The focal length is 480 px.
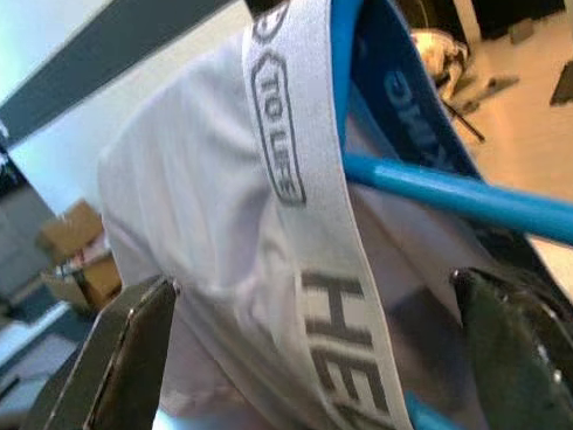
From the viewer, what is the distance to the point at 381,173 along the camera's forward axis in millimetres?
107

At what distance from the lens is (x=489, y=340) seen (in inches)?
3.58

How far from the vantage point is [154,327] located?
90 millimetres

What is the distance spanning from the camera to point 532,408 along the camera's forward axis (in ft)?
0.243

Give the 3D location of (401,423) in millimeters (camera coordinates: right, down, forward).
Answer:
(33, 61, 135)

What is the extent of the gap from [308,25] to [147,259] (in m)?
0.171

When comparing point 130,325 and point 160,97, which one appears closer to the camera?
point 130,325

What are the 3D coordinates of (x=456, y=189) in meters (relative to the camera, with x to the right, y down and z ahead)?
(0.036, -0.005, 0.099)

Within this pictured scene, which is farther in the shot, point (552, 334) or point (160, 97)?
point (160, 97)

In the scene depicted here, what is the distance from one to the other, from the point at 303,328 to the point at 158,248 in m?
0.105

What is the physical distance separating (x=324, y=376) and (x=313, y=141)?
8.2cm

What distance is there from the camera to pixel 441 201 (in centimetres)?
10.2

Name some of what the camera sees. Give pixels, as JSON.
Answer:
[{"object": "lettered waistband", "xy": [322, 245]}]

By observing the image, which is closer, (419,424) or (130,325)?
(130,325)

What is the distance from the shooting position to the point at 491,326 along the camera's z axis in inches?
3.52

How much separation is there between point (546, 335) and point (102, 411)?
0.070 m

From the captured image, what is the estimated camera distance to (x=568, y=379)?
68 mm

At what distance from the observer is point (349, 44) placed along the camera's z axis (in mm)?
110
